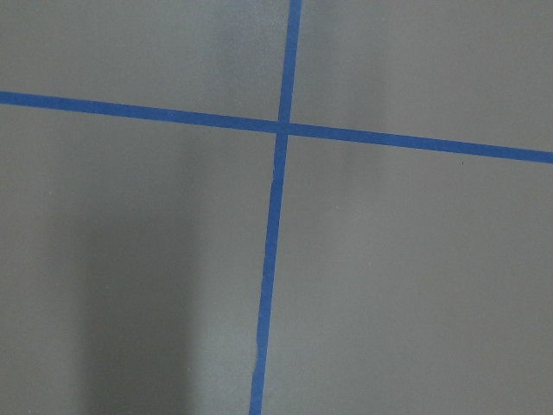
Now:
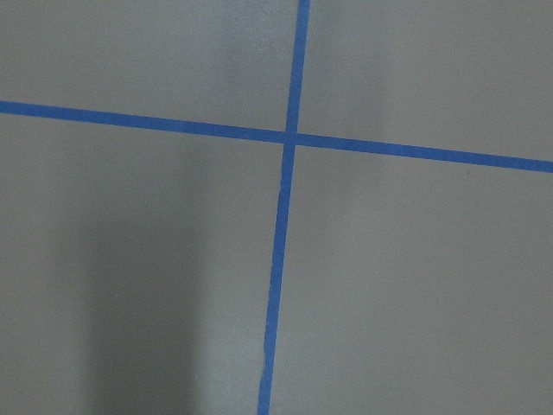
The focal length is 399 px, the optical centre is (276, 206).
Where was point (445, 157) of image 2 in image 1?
[441, 147]
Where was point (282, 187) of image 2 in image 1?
[275, 177]
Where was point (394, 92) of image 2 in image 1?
[389, 80]
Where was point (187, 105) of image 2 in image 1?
[179, 94]
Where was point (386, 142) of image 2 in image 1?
[381, 131]
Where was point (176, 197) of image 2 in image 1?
[168, 188]
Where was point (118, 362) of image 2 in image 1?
[110, 354]
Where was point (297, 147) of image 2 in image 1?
[290, 137]
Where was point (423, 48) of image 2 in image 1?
[419, 36]
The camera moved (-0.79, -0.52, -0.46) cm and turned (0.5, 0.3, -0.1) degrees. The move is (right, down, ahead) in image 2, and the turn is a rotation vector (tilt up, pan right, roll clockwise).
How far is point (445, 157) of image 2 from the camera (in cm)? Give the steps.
Same point in image 1: (441, 147)
Lens distortion: small
Corrected for the turn = (441, 147) rotated by (-0.5, -0.3, 0.1) degrees = (438, 151)
Parallax in x = 438 - 445 = -7 px, too small to triangulate
Depth: about 35.5 cm
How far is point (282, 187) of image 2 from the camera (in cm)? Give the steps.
Same point in image 1: (275, 177)
Lens distortion: small
Corrected for the turn = (275, 177) rotated by (-0.5, -0.3, 0.1) degrees = (273, 180)
Parallax in x = 273 - 282 = -9 px, too small to triangulate
Depth: about 34.5 cm
